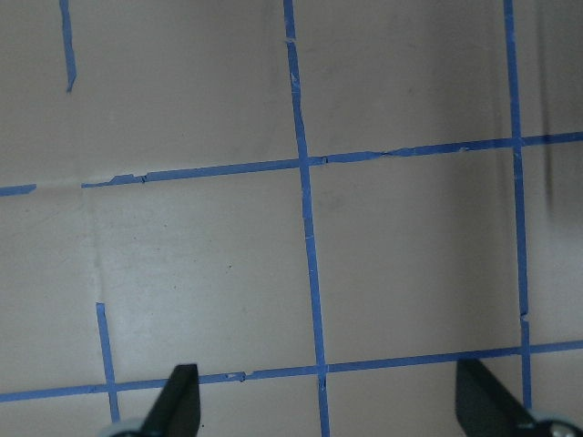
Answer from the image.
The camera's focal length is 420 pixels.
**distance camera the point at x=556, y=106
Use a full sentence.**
Seen from the camera, the point at x=556, y=106 lies at a depth of 465 millimeters.

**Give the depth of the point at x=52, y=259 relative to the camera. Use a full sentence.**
The point at x=52, y=259 has a depth from the camera of 478 millimeters.

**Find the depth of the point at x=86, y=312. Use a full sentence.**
The distance between the camera and the point at x=86, y=312 comes out to 484 millimeters.

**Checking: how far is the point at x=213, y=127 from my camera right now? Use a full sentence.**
The camera is separated from the point at x=213, y=127 by 466 millimeters.

